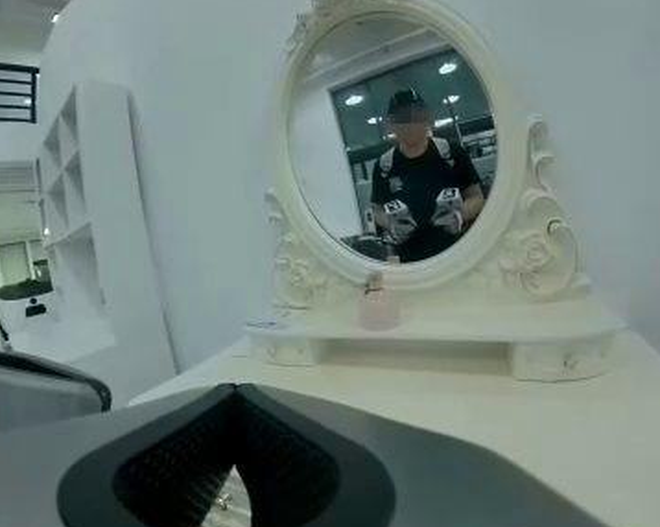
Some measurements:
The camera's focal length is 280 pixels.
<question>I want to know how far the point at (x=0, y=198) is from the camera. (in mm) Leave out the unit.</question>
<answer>1941</answer>
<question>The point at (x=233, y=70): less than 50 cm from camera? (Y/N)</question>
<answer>N</answer>
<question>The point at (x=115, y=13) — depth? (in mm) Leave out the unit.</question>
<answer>863</answer>
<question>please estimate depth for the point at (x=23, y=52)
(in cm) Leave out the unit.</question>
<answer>143.9</answer>
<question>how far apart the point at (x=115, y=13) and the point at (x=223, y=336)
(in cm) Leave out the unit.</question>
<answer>175.8</answer>
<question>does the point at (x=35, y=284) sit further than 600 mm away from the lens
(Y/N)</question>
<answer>Y</answer>
